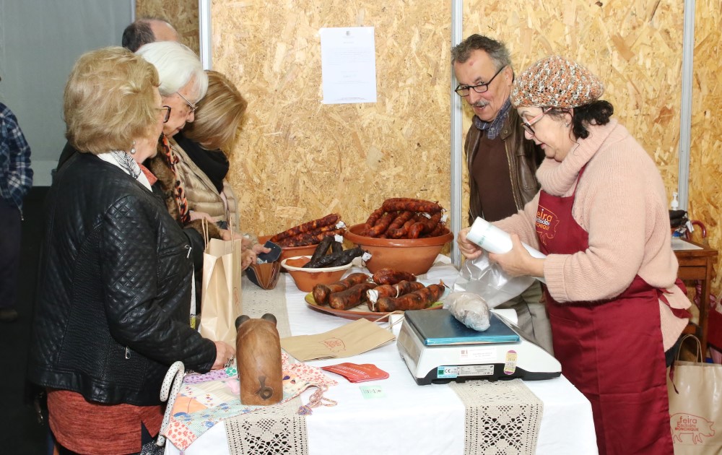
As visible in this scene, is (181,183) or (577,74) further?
(181,183)

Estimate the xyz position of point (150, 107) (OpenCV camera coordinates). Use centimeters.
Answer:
(-65, -37, 198)

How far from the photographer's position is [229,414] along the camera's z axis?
68.9 inches

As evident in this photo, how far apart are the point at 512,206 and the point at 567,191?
3.79 ft

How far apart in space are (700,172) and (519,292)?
7.03ft

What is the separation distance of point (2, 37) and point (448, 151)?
230 inches

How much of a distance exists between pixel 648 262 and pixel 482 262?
2.39 ft

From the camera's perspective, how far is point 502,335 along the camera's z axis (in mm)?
1928

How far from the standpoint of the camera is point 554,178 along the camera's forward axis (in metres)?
2.47

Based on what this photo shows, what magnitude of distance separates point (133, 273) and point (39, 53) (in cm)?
670

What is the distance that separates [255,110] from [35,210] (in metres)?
6.66

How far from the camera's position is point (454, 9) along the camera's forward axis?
3988 mm

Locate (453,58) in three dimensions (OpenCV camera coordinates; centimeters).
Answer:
(54, -99, 375)

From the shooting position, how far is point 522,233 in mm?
2924

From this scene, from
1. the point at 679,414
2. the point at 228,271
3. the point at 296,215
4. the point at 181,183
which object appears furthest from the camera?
the point at 296,215

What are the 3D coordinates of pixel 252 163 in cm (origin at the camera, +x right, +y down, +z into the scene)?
(-69, -41, 409)

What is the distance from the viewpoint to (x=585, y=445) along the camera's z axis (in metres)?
1.88

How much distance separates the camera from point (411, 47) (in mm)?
4055

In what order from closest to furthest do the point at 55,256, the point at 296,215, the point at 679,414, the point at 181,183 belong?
1. the point at 55,256
2. the point at 181,183
3. the point at 679,414
4. the point at 296,215

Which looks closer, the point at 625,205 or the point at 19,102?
the point at 625,205

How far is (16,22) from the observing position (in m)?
7.27

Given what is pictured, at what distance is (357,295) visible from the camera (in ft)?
8.71

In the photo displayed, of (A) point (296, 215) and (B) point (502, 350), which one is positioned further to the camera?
(A) point (296, 215)
